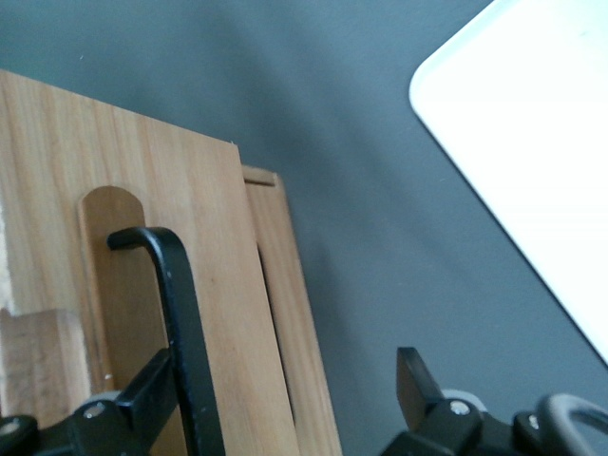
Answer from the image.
Input: How far away does point (540, 23) sit from the point where this was shot?
Output: 12.4 inches
Input: What is the depth value of the point near (181, 314)?
Output: 5.2 inches
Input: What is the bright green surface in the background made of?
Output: The background surface isn't bright green; it is a dull blue-grey, and its material isn't clear.
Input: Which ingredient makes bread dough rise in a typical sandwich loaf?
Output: Yeast
Input: Distance of point (251, 436) from the lens?
Output: 8.2 inches
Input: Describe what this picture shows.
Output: A light wooden object with a bent black bar in front of it sits against a blue-grey surface, with a white round-cornered object at the upper right and black gripper parts along the bottom edge.
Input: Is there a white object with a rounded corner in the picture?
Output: Yes, a white object with a rounded corner is at the upper right.
Input: Tell me the distance from the viewpoint to point (429, 245).
Output: 14.2 inches
